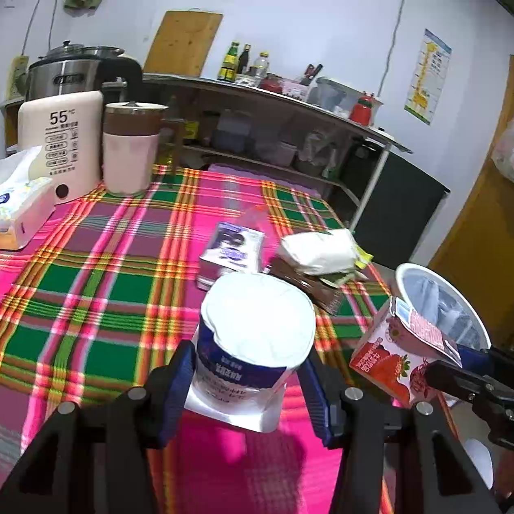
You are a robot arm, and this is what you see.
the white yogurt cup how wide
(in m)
approx. 0.042 m

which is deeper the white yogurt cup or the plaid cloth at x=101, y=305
the plaid cloth

